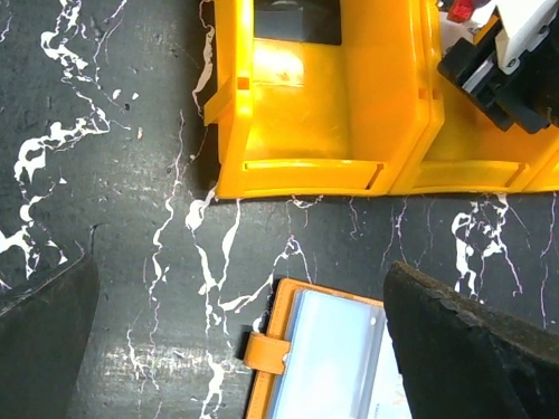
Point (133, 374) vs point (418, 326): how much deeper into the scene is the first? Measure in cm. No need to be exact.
approx. 17 centimetres

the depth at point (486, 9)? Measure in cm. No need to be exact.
approx. 21 centimetres

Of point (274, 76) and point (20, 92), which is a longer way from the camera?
point (274, 76)

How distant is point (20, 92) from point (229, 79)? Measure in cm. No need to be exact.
approx. 13 centimetres

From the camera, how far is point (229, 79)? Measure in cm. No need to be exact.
approx. 26 centimetres

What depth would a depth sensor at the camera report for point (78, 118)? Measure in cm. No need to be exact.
approx. 29 centimetres

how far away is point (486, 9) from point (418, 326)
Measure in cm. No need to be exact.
approx. 16 centimetres

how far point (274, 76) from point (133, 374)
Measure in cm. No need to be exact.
approx. 22 centimetres

